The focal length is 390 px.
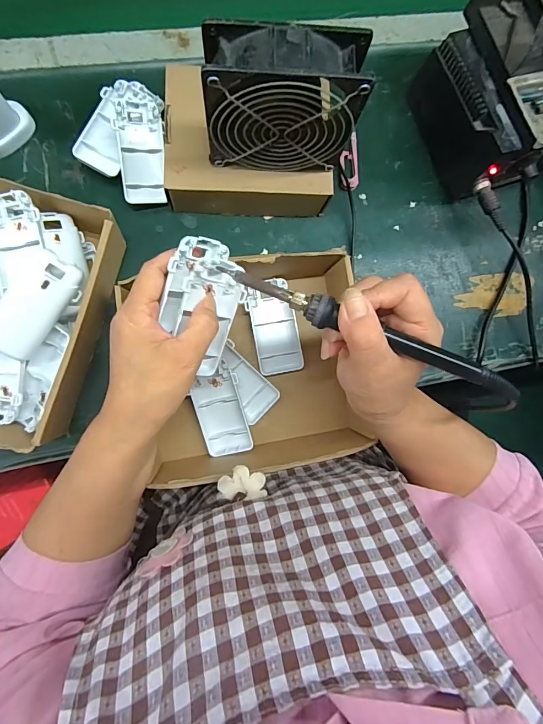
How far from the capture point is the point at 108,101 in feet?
1.194

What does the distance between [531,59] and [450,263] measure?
0.638ft

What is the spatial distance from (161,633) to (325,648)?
91 mm

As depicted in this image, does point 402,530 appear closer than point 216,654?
No

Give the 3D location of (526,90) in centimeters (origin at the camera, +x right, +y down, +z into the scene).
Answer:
(24.2, -26.0, 35.0)

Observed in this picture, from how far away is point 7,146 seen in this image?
0.366 meters

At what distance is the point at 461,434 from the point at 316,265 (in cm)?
20.8

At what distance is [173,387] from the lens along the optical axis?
0.270 m

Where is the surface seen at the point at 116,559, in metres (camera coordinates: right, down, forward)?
(-0.128, 0.158, 0.338)

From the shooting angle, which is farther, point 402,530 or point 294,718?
point 402,530

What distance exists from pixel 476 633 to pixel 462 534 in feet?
0.173

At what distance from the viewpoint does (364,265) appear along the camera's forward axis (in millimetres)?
425

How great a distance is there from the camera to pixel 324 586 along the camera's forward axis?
253 mm

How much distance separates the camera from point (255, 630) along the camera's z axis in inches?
8.82

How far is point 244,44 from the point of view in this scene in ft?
0.821

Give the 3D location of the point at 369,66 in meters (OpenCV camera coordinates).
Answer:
(0.117, -0.355, 0.434)

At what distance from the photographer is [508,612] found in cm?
22.9

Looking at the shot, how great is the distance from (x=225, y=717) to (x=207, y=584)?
63 mm

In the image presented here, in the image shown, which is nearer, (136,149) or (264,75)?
(264,75)

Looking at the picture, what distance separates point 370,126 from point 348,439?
353mm

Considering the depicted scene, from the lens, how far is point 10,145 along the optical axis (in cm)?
36.7

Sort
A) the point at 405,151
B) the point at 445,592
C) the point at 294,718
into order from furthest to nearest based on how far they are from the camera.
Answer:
the point at 405,151 > the point at 445,592 > the point at 294,718

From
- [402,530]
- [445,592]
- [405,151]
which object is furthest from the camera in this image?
[405,151]
